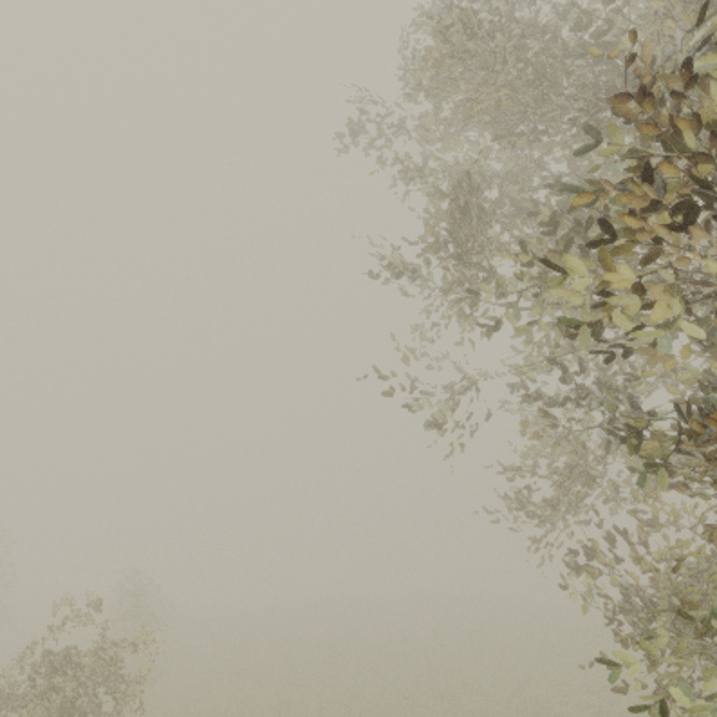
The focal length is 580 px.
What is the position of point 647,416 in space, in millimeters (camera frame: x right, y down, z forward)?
(1846, 346, 4095)

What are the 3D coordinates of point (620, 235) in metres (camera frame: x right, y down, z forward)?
(1.40, -0.69, 3.29)

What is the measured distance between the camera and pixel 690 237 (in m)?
3.12

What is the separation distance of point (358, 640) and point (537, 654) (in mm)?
8545

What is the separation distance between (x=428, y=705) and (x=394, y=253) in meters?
18.6

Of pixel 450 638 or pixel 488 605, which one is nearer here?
pixel 450 638

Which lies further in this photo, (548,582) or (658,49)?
(548,582)

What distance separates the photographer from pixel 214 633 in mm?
33570

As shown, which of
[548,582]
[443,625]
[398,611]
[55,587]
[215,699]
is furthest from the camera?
[548,582]

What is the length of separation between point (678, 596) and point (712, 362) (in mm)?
4644

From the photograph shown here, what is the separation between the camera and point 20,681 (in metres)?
11.8

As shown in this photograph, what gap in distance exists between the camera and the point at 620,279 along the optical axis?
2.78 m

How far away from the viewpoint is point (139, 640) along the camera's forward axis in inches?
450

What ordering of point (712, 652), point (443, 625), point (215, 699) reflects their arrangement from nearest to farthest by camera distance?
point (712, 652) < point (215, 699) < point (443, 625)

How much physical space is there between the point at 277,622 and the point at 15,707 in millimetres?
29433

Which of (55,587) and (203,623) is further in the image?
(55,587)

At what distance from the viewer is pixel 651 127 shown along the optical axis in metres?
2.79
